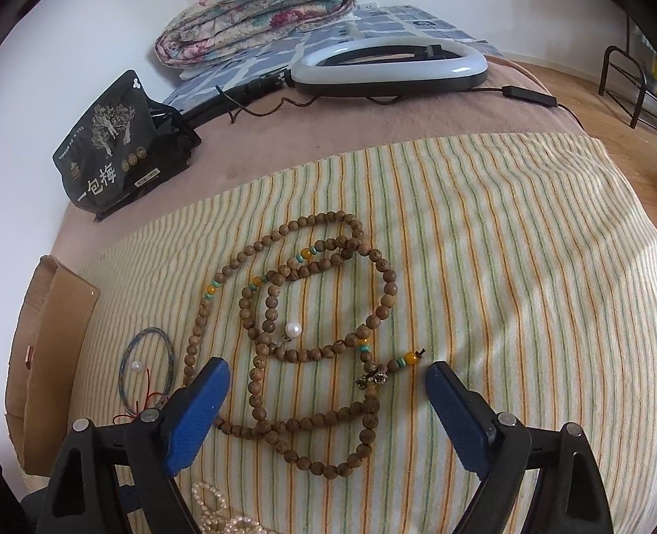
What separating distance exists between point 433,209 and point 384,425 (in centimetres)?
11.9

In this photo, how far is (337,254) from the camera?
14.7 centimetres

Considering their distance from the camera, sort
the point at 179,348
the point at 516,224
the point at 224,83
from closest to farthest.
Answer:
the point at 516,224
the point at 179,348
the point at 224,83

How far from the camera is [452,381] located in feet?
0.28

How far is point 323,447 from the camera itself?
0.342 feet

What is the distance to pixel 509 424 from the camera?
57 mm

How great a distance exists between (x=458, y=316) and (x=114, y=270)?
0.31m

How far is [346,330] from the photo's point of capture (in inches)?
5.09

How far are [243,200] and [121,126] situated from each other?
220mm

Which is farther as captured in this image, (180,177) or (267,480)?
(180,177)

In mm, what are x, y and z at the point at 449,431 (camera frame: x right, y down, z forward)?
(44, 58, 77)

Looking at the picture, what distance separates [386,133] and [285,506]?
262 millimetres

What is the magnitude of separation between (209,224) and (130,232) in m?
0.15

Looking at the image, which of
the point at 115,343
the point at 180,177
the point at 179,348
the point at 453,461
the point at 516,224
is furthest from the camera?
the point at 180,177

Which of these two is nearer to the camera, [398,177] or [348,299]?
[348,299]

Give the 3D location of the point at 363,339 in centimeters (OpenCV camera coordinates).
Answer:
(1.6, 3.4, 12.3)

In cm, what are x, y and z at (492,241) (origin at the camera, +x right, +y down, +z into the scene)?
(9.0, -1.6, 12.9)

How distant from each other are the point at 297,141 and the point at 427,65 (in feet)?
0.49

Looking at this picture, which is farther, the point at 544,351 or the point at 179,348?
the point at 179,348

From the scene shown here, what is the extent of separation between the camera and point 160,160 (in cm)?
26.1

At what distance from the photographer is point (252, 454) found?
0.11 m

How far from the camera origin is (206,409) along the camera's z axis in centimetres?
8.1

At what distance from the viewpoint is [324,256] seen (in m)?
0.15
